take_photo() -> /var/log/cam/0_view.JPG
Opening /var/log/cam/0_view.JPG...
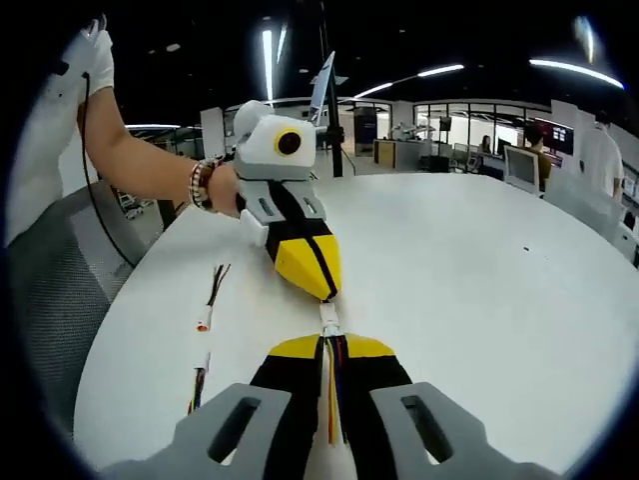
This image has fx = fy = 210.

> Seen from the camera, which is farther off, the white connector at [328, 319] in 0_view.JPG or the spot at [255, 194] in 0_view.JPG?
The spot at [255, 194] in 0_view.JPG
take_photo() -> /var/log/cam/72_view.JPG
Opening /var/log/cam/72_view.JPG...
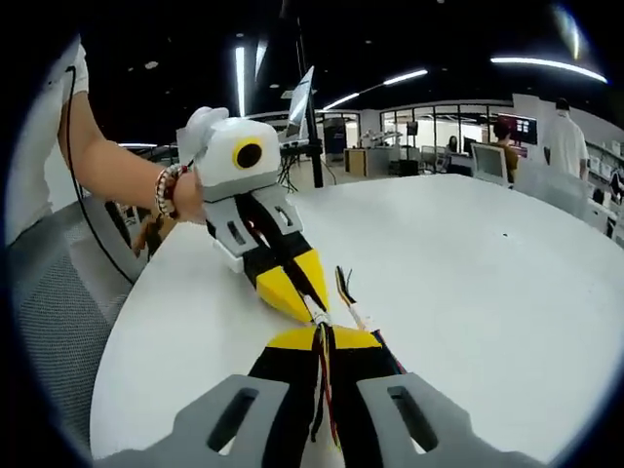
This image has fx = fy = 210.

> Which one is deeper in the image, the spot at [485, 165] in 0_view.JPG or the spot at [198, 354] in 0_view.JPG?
The spot at [485, 165] in 0_view.JPG
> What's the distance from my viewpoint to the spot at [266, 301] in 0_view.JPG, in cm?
18.1 centimetres
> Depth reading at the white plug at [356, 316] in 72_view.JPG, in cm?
15.9 centimetres
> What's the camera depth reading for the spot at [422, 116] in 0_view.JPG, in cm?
502.2 centimetres
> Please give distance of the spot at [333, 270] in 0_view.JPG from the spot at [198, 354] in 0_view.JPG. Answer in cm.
12.8 centimetres
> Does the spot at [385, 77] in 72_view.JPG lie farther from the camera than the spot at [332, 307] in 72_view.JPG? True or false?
True
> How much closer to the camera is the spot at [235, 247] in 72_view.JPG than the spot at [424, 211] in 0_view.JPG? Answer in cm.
20.4 centimetres
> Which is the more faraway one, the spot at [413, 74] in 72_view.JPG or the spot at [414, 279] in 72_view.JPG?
The spot at [413, 74] in 72_view.JPG
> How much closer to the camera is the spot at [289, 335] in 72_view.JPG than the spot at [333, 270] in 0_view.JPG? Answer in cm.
5.7 centimetres
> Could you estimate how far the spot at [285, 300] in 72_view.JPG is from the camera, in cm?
13.9 centimetres
